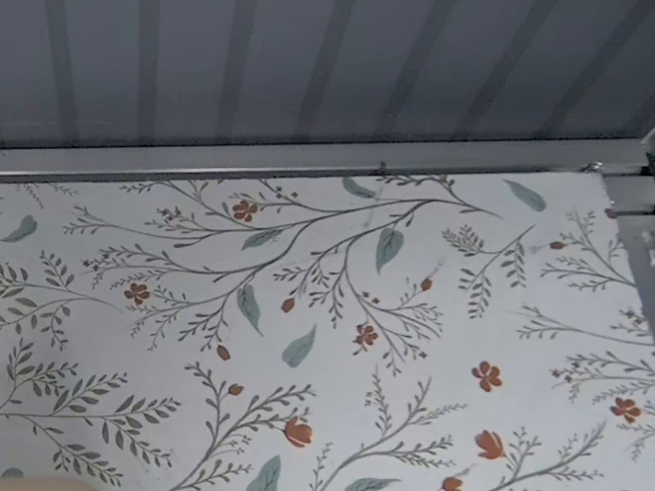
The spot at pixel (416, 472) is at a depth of 0.402 m.
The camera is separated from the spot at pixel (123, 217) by 0.439 m.
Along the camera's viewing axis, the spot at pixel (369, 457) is 0.400 m out.
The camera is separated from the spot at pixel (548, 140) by 0.570 m.
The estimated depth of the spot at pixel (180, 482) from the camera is 0.363 m.
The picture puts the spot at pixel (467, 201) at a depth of 0.502 m.
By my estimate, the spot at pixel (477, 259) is 0.481 m from the camera.
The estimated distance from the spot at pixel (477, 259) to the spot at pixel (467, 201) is 0.041 m.
